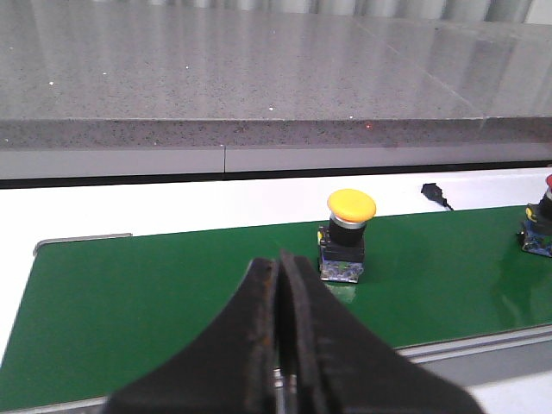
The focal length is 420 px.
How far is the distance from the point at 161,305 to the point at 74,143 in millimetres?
294

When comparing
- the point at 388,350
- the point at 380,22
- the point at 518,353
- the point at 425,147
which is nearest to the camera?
the point at 388,350

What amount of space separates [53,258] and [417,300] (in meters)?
0.301

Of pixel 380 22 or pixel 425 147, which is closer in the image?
pixel 425 147

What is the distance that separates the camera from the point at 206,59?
731mm

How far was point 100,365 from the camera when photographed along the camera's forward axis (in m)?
0.279

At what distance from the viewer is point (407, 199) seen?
23.22 inches

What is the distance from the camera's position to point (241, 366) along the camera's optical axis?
0.215 ft

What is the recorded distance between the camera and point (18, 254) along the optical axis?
0.447 metres

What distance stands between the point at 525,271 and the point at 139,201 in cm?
43.1

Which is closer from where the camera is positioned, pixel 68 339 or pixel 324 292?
pixel 324 292

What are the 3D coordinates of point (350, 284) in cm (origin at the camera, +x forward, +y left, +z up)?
(35.2, -6.1, -8.0)

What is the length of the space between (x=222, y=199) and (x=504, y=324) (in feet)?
1.138

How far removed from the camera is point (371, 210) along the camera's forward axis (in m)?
0.320

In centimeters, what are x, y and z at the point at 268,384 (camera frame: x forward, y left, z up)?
(6.7, 0.1, -3.1)

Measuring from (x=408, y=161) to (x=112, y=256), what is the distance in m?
0.460

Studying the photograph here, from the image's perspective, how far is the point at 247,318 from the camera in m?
0.083

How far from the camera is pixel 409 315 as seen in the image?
12.96 inches

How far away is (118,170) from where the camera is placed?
564 mm

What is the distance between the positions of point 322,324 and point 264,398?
21 mm

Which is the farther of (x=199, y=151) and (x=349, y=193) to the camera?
(x=199, y=151)

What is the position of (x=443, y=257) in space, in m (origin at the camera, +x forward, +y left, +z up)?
(0.390, -0.153, -0.064)

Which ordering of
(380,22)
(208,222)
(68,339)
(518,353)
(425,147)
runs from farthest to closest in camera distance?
(380,22), (425,147), (208,222), (518,353), (68,339)
